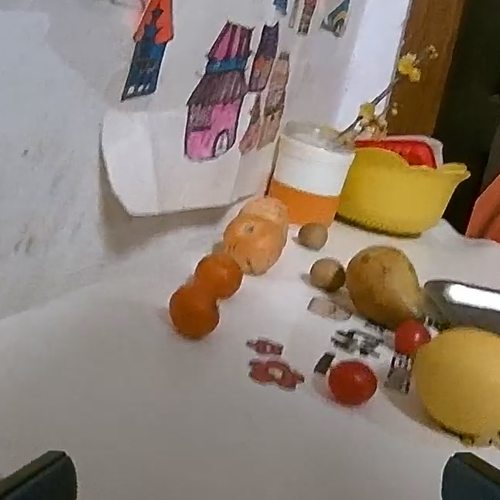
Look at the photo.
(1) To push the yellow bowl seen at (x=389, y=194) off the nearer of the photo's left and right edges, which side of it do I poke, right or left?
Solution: Left
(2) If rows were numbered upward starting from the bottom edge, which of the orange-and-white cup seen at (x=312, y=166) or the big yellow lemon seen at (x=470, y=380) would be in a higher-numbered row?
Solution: The orange-and-white cup
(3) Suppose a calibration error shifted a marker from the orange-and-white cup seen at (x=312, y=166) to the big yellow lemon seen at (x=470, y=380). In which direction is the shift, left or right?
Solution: Right
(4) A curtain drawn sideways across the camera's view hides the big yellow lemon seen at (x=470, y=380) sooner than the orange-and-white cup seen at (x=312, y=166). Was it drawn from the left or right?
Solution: Right
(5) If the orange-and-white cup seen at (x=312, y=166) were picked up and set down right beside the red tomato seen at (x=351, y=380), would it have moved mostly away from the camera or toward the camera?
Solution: Toward the camera
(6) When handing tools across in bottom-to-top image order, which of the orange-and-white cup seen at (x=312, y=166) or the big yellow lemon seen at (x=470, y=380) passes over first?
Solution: The big yellow lemon
